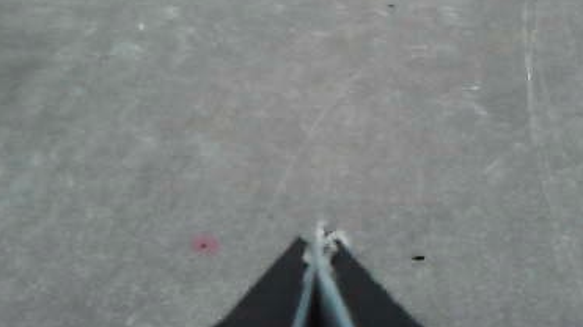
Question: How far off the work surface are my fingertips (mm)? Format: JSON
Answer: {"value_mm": 113}

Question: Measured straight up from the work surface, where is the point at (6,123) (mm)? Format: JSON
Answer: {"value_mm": 0}

